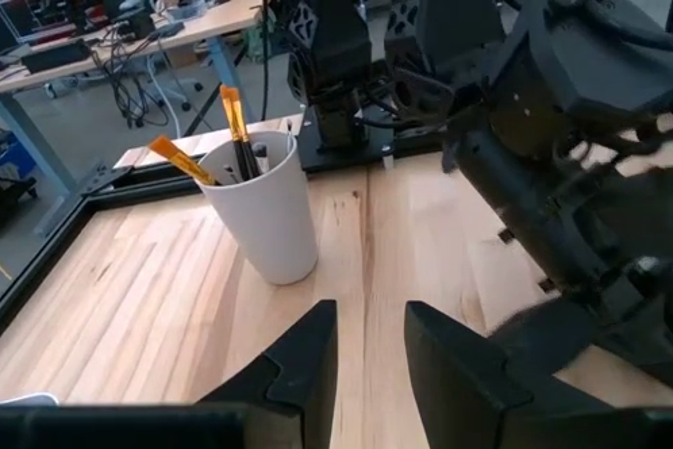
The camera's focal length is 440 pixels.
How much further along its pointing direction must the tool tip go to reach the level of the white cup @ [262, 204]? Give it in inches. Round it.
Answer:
Approximately 9 in.
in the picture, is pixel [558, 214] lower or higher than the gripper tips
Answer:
Higher.
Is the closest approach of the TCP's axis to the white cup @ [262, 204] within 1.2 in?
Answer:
No.
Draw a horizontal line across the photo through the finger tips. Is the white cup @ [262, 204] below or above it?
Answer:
Above.
